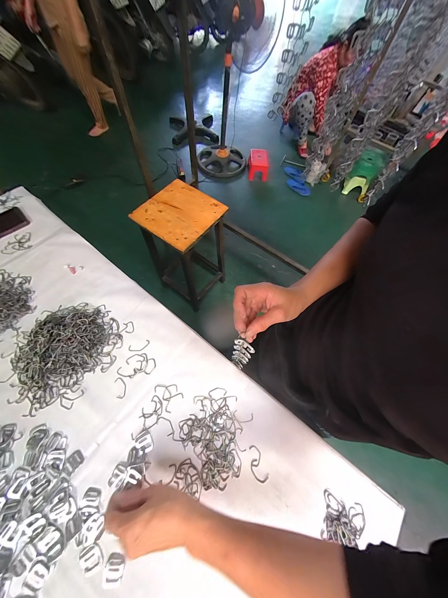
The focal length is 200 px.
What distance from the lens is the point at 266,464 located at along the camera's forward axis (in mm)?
360

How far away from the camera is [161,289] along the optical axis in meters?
1.353

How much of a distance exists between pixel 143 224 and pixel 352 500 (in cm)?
95.1

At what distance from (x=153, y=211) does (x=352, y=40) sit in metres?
2.261

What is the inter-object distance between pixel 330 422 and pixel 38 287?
0.705m

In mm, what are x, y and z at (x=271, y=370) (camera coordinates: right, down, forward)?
(96, 144, 401)

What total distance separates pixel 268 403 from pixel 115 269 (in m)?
0.480

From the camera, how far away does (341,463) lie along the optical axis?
1.192 feet

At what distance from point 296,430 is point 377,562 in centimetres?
19.2

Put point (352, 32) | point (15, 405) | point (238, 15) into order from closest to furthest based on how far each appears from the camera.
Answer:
1. point (15, 405)
2. point (238, 15)
3. point (352, 32)

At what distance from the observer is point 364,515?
334mm

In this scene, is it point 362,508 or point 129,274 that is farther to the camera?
point 129,274

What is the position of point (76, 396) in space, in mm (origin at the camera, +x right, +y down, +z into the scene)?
(-290, 191, 389)

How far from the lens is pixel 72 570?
29.4cm

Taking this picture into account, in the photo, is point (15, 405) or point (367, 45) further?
point (367, 45)

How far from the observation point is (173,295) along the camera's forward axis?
4.402ft

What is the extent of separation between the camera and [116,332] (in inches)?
17.69

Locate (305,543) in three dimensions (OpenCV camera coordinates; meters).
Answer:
(0.090, 0.272, 0.221)

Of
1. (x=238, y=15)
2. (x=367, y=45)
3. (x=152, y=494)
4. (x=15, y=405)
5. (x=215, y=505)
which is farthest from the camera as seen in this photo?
(x=238, y=15)

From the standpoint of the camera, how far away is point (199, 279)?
1.370m

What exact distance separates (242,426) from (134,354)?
266 millimetres

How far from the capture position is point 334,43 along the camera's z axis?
1.641 meters
